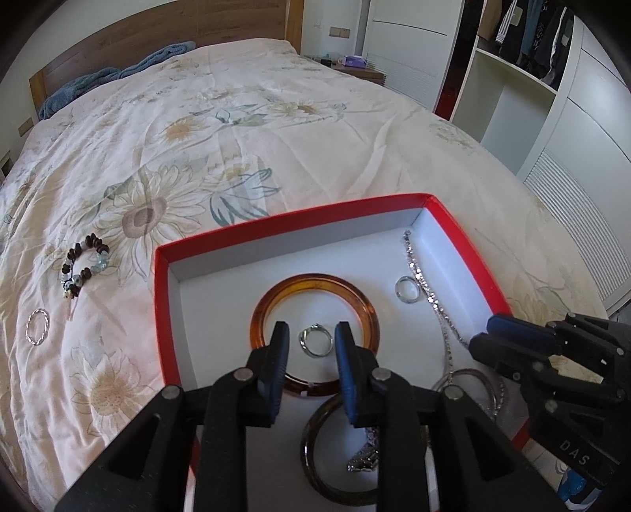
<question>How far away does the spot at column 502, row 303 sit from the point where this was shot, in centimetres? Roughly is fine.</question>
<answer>13 cm.</answer>
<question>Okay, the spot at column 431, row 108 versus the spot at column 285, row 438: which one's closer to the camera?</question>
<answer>The spot at column 285, row 438.</answer>
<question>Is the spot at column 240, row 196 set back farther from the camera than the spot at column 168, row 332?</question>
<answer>Yes.</answer>
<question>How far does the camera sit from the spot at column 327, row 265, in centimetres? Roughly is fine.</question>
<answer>17 cm.</answer>
